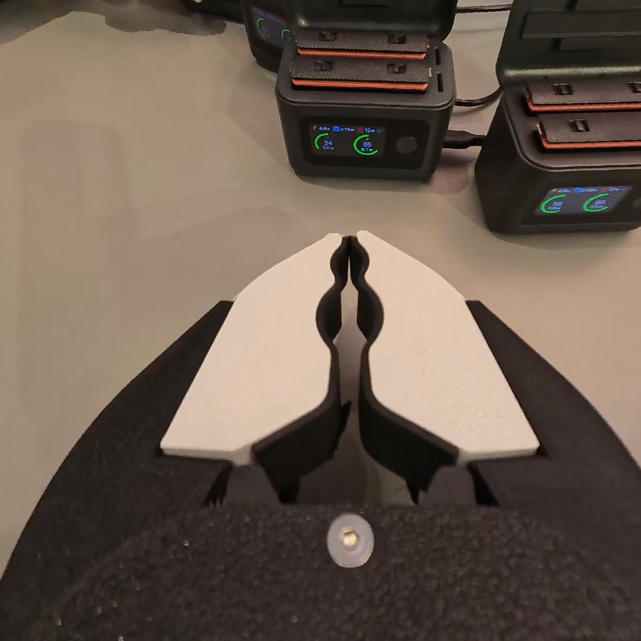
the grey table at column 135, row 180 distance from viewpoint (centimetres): 20
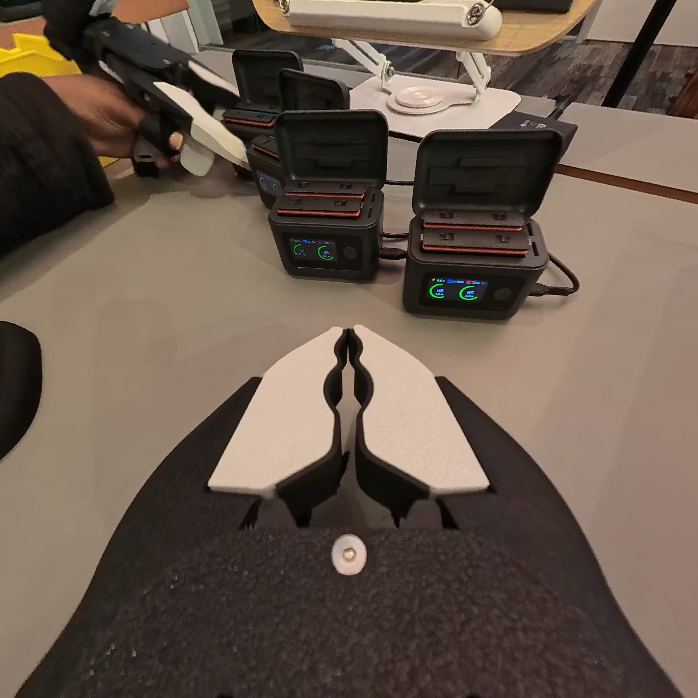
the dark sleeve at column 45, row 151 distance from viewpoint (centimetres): 25
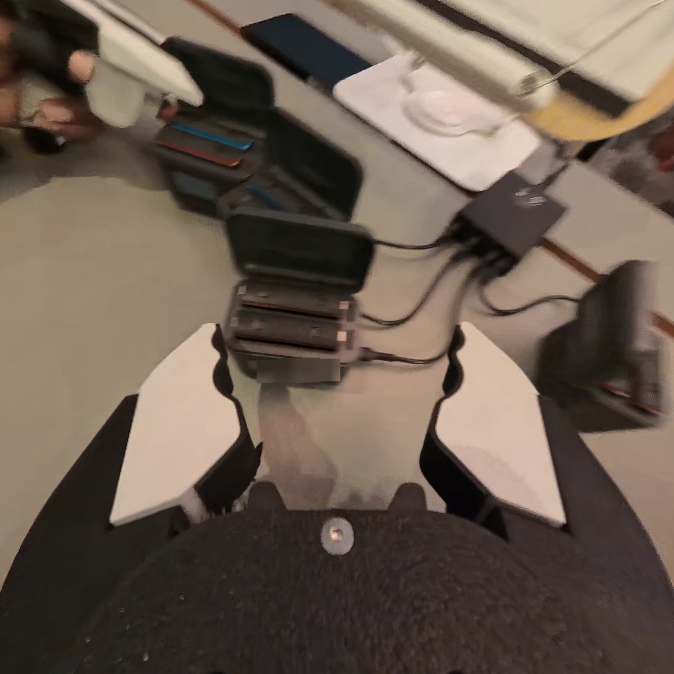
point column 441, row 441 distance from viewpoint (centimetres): 7
